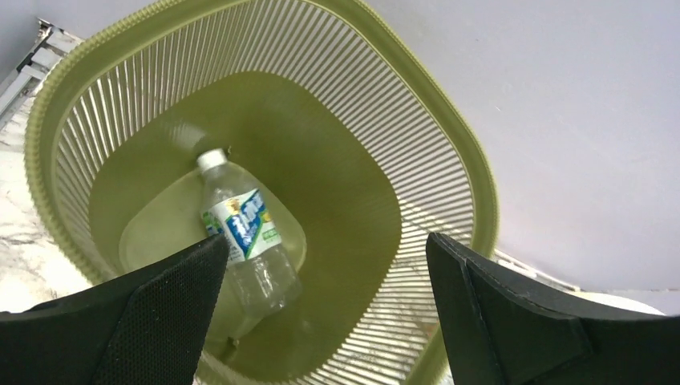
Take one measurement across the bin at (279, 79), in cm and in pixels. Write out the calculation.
True size: about 27.5 cm
Edges: (31, 192), (494, 192)
Size in the image = 494 - 31 = 463 px
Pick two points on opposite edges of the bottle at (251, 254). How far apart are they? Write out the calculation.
True size: about 20.7 cm
Edges: (206, 153), (276, 310)
Size in the image = sqrt((276 - 206)^2 + (310 - 153)^2) = 172 px
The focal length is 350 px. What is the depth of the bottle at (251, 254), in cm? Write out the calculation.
Depth = focal length * true size / size in the image = 350 * 20.7 / 172 = 42.1 cm
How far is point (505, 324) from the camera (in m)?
0.08
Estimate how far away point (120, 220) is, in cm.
36.6
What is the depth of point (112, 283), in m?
0.09
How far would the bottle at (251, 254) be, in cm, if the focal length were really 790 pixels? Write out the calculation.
Depth = focal length * true size / size in the image = 790 * 20.7 / 172 = 95.1 cm
